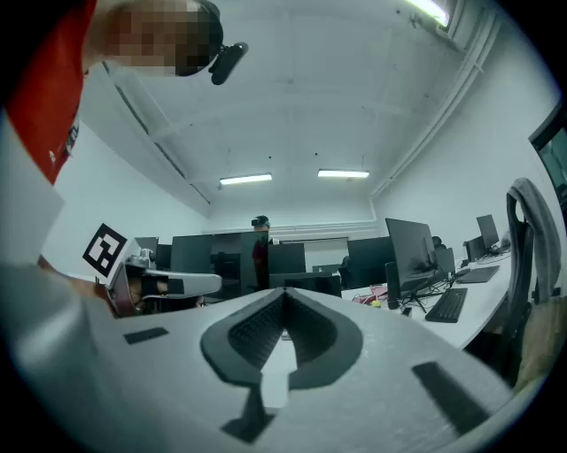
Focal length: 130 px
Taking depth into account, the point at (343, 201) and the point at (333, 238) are 1.1 m apart.
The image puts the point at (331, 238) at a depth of 3.8 m.
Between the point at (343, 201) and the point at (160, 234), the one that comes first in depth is the point at (160, 234).
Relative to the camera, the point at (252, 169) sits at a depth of 3.2 m.
